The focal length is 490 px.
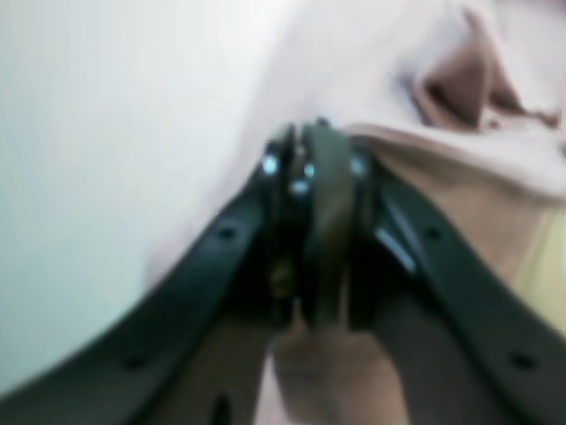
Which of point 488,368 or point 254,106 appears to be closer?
point 488,368

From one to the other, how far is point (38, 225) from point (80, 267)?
0.04 metres

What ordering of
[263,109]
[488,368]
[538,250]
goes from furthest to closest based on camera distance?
1. [263,109]
2. [538,250]
3. [488,368]

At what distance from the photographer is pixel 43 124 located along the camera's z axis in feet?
1.14

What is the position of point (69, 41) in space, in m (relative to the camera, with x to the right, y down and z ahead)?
(-0.156, -0.126, 0.373)

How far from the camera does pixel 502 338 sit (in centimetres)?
5.9

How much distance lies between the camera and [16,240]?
0.32 metres

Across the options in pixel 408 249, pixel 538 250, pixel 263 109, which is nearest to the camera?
pixel 408 249

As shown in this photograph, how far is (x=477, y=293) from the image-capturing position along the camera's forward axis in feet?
0.22

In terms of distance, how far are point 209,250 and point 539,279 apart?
0.612ft

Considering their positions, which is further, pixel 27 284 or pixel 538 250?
pixel 27 284

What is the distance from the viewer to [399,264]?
0.08 metres

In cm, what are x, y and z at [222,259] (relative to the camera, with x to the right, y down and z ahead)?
(-0.9, 0.8, 8.0)

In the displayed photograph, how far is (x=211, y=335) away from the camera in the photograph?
68 millimetres

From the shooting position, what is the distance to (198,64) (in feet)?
1.08

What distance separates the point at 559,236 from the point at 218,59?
0.758ft

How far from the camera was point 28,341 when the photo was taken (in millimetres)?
290

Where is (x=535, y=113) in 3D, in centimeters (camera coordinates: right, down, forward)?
(12.9, -5.1, 23.6)

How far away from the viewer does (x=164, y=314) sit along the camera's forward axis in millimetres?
69

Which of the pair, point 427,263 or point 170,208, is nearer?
point 427,263

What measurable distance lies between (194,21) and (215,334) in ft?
1.04

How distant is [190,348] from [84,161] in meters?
0.29
